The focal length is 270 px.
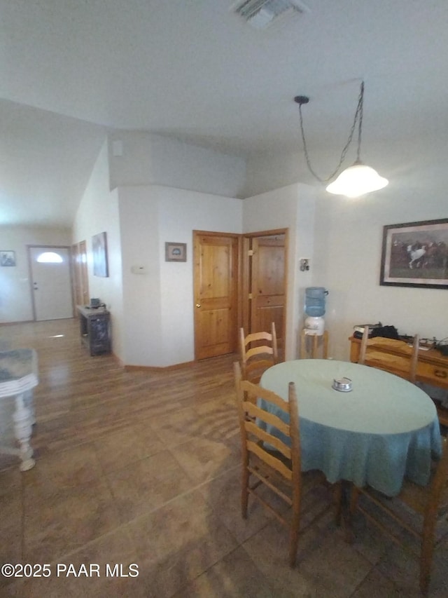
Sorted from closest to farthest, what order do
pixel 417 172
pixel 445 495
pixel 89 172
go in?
pixel 445 495 → pixel 417 172 → pixel 89 172

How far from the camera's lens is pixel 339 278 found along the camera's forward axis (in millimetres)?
3568

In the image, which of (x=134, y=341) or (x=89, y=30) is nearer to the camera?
(x=89, y=30)

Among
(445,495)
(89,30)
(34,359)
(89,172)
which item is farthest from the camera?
(89,172)

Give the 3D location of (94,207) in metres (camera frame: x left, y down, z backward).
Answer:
(2.26, -1.59, -4.76)

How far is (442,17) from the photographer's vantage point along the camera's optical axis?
5.21ft

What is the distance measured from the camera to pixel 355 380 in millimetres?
1826

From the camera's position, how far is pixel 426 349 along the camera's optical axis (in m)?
2.50

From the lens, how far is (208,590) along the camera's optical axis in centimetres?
128

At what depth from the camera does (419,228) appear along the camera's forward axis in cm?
281

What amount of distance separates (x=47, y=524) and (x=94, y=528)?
283mm

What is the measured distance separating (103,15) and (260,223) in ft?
9.11

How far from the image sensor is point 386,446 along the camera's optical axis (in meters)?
1.25

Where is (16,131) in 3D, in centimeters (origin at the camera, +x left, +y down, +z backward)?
(278, -224, -363)

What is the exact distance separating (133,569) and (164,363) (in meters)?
2.54

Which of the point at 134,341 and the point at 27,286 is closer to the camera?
the point at 134,341

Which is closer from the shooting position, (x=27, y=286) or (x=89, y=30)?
(x=89, y=30)

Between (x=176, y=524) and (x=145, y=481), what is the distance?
1.40 feet

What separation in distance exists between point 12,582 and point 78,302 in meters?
6.86

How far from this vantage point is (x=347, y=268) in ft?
11.4

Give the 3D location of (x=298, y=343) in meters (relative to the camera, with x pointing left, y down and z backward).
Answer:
(-1.04, 0.62, -3.80)

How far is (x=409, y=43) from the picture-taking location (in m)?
1.79

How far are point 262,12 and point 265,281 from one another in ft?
11.1
